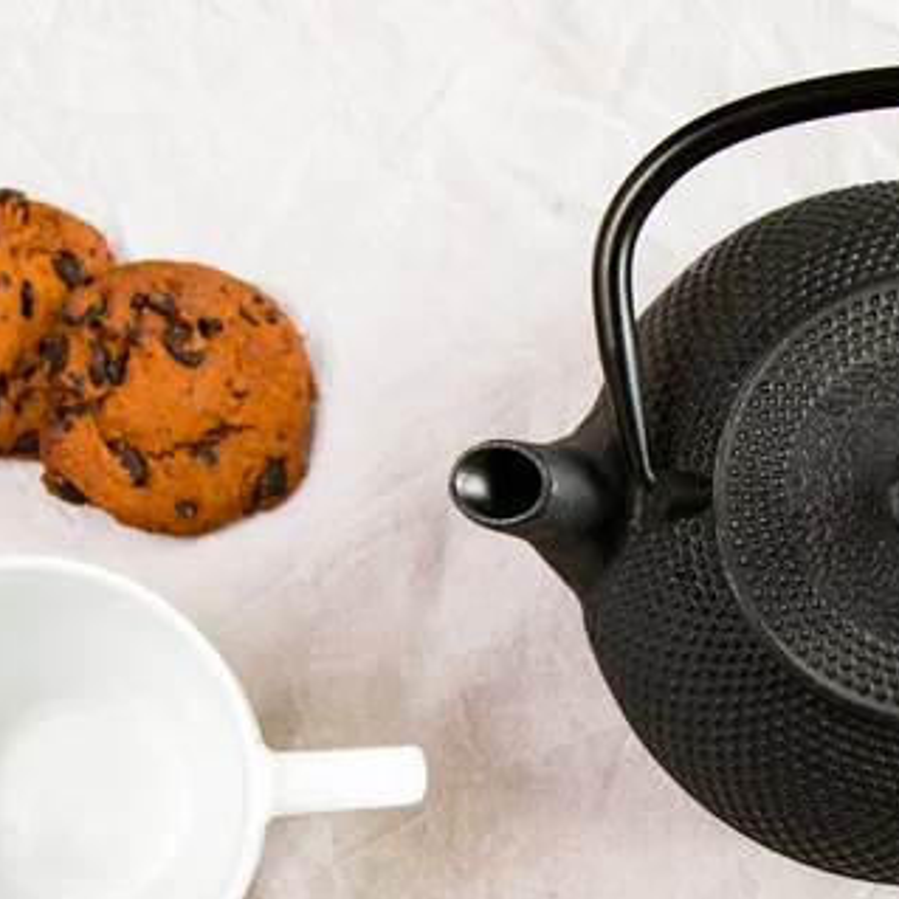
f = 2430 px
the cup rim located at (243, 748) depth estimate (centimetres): 50.1
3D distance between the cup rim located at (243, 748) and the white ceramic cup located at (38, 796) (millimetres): 84
